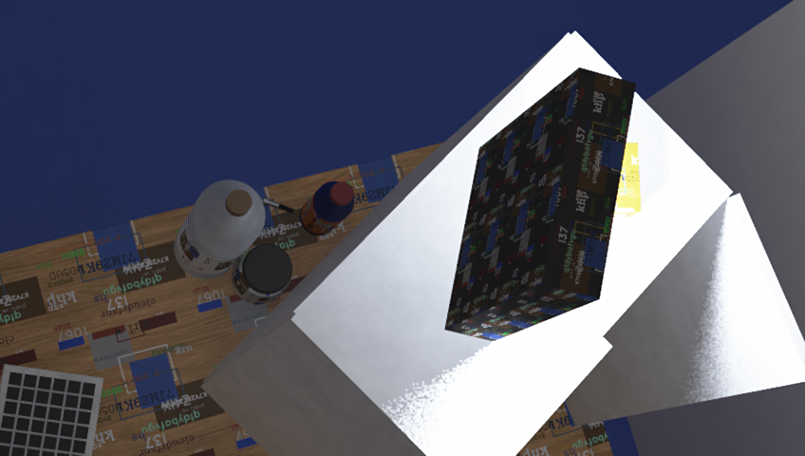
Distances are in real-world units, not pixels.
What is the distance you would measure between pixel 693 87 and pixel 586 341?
92.3 centimetres

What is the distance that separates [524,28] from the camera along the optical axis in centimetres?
304.3

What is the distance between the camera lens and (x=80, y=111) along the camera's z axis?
9.191ft

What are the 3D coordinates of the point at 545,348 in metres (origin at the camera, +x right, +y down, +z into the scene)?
(0.140, 0.117, 1.558)

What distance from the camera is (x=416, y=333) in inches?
60.18

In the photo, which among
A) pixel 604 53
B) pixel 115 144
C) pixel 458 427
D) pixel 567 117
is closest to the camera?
pixel 567 117

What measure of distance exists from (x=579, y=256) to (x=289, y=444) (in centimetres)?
80.3

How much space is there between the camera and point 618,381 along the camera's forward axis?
2070 mm

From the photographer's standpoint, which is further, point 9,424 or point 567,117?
point 9,424

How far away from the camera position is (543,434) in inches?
88.88

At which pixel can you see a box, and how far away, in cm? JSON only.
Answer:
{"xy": [542, 209], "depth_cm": 131.2}

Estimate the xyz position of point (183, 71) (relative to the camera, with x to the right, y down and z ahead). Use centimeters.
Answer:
(-39.3, -28.0, 286.1)

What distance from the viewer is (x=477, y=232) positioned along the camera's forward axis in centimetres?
150.1

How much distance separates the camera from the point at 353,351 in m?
1.51

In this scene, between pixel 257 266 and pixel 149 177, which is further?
pixel 149 177

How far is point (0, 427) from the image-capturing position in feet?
6.77

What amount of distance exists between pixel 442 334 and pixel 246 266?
2.029 feet

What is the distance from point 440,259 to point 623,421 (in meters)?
1.48
